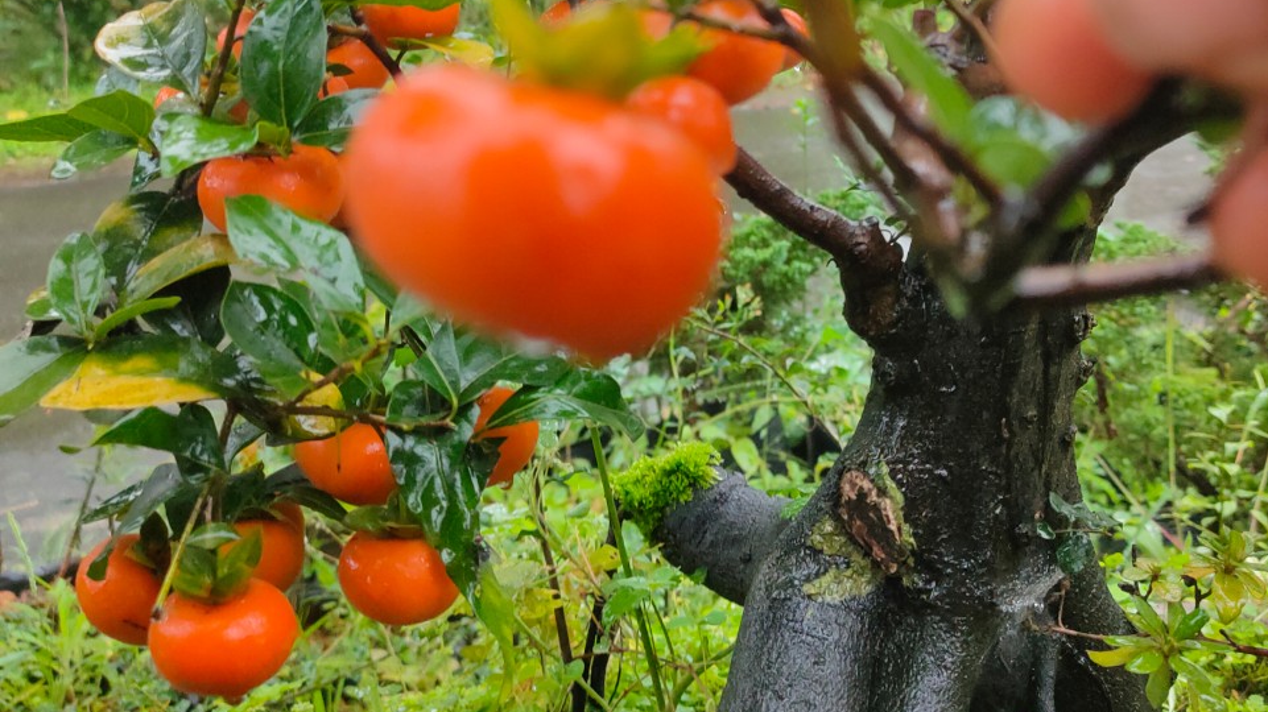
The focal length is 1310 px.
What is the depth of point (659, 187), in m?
0.115
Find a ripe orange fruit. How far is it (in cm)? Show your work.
Position in the image: (532, 207)
Edge pixels: (350, 150), (715, 268)
Size in pixels = √((715 − 350)² + (268 − 150)²) = 384 px
Real size ≈ 3.4 cm
Distance from the camera = focal length × real size / size in pixels = 1310 × 3.4 / 384 = 11.6 cm
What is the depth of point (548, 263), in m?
0.115
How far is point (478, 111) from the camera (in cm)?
11.4
